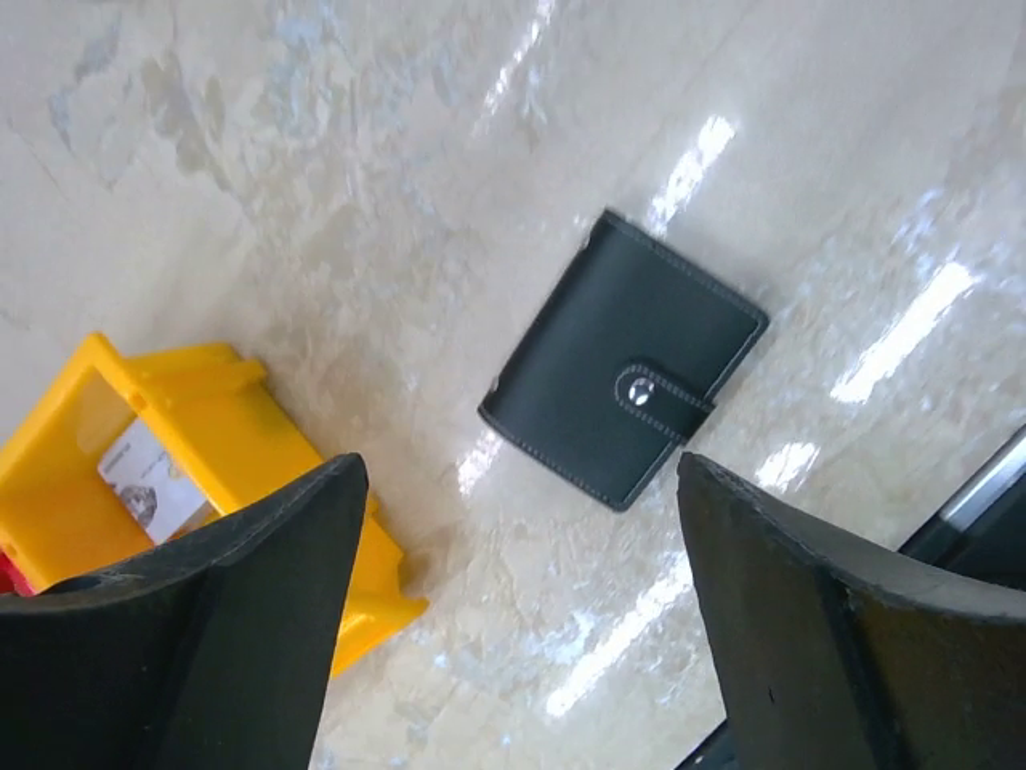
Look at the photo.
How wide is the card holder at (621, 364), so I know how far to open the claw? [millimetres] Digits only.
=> 79
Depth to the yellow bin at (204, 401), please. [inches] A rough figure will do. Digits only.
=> 11
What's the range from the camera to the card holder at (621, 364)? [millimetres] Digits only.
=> 254
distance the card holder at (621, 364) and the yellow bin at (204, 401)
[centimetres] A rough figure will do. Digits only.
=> 18
